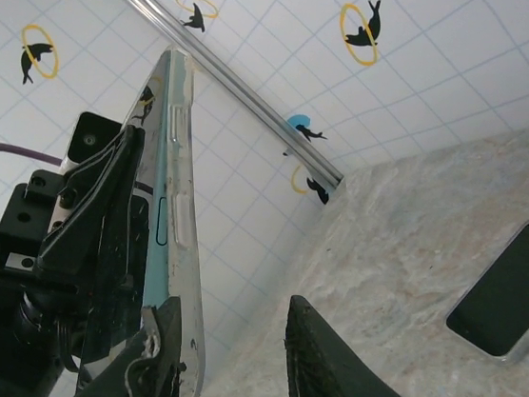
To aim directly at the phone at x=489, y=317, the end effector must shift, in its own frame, down.
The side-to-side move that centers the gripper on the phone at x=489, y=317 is 24.0 cm to the right.
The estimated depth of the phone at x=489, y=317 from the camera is 34.5 cm.
